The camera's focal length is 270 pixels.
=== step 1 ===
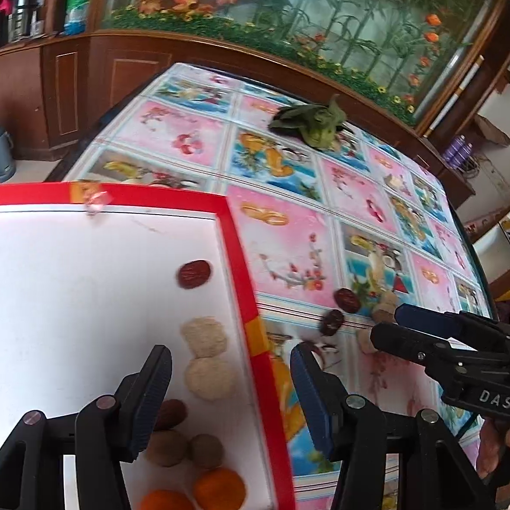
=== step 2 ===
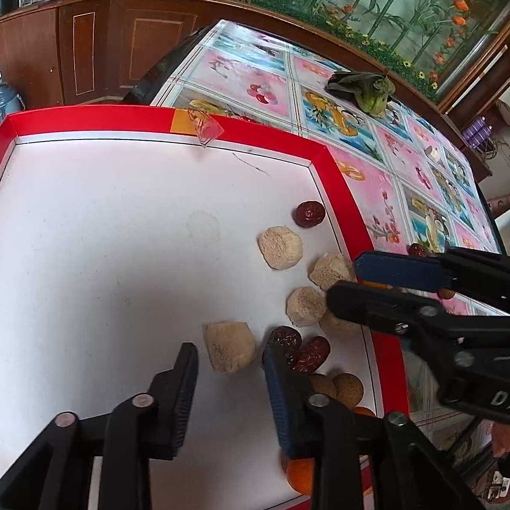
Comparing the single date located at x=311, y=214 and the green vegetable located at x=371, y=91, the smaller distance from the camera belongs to the single date.
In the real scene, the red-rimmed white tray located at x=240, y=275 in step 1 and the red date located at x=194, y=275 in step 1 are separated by 3 cm, point to point.
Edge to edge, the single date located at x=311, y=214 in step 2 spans 2 cm.
